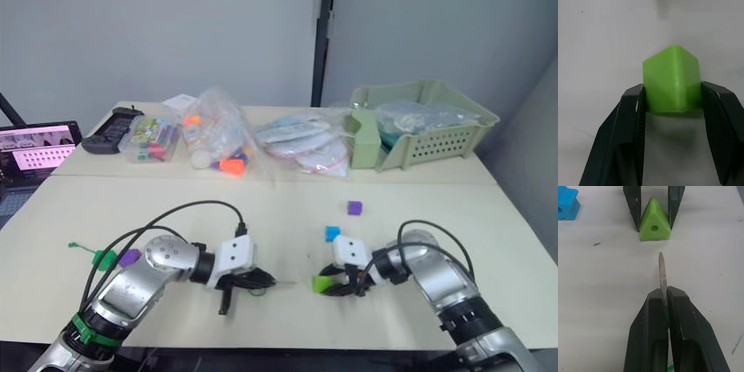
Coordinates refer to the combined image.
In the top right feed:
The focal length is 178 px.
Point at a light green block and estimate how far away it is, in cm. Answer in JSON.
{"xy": [672, 79], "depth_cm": 7.9}
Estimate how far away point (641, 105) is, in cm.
7.6
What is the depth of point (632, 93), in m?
0.081
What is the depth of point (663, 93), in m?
0.083
